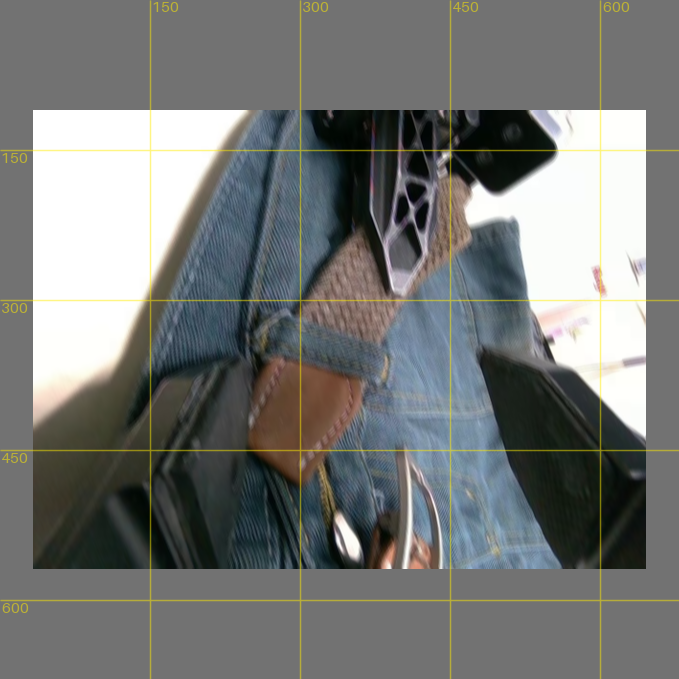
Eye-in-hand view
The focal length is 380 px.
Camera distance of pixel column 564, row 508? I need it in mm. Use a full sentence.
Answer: The distance between the lens and pixel column 564, row 508 is 68 millimeters.
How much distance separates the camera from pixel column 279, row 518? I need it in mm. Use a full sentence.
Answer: The depth of pixel column 279, row 518 is 95 millimeters.
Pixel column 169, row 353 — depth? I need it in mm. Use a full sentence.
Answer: The z-distance from the camera to pixel column 169, row 353 is 90 millimeters.
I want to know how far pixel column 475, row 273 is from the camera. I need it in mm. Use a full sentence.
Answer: Seen from the camera, pixel column 475, row 273 lies at a depth of 334 millimeters.
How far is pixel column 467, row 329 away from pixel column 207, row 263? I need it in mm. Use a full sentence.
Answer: The vector from pixel column 467, row 329 to pixel column 207, row 263 has a length of 251 millimeters.
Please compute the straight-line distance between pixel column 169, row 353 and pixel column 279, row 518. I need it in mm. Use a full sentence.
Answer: Pixel column 279, row 518 lies at a distance from pixel column 169, row 353 of about 49 millimeters.
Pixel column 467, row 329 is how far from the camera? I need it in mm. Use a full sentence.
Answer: Looking through the camera, pixel column 467, row 329 is about 311 millimeters away.
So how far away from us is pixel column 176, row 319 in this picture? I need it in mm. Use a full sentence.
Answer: In this image, the depth of pixel column 176, row 319 is roughly 94 millimeters.
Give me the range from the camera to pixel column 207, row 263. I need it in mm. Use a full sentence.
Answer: From the lens, pixel column 207, row 263 is about 105 millimeters away.
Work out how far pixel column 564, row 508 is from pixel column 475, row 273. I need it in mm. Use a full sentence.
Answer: Pixel column 475, row 273 lies at a distance from pixel column 564, row 508 of about 291 millimeters.
